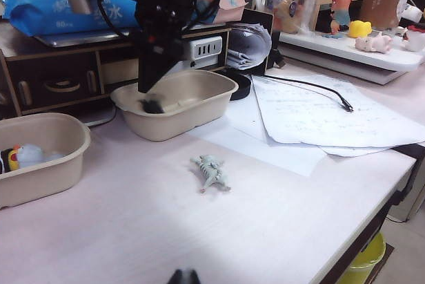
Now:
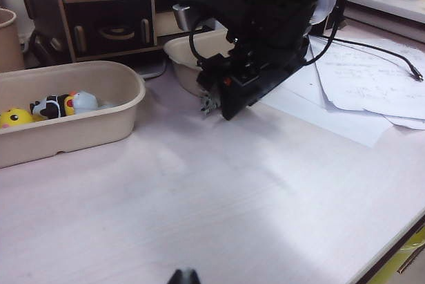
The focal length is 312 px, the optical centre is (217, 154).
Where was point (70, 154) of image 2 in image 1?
[14, 208]
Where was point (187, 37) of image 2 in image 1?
[134, 84]
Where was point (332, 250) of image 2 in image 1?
[273, 278]
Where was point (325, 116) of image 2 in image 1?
[267, 150]
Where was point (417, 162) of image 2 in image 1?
[348, 187]
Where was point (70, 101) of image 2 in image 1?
[14, 155]
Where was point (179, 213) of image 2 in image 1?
[126, 258]
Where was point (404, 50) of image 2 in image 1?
[337, 84]
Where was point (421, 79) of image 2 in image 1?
[351, 110]
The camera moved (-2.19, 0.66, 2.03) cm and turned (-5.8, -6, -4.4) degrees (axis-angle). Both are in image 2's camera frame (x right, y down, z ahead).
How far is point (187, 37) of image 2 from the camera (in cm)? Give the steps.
Match in image 1: (134, 84)
Lens distortion: small
Without the rotation = (134, 84) rotated by (5.8, 6, 4.4) degrees = (173, 47)
Shift in x = 173 - 187 = -14 px
Pixels from centre = 173 - 217 = -44 px
Depth = (focal length * move right - pixels from centre * move ahead) / shift = (312 * (-2.19) - (-44) * 2.03) / (-14) = (-683.28 - (-89.32)) / (-14) = -593.96 / (-14) = 42.4 cm
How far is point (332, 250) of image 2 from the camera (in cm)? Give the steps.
Match in image 1: (273, 278)
Lens distortion: small
Without the rotation = (273, 278) rotated by (5.8, 6, 4.4) degrees = (296, 250)
Shift in x = 296 - 332 = -36 px
Pixels from centre = 296 - 217 = 79 px
Depth = (focal length * move right - pixels from centre * move ahead) / shift = (312 * (-2.19) - 79 * 2.03) / (-36) = (-683.28 - 160.37) / (-36) = -843.65 / (-36) = 23.4 cm
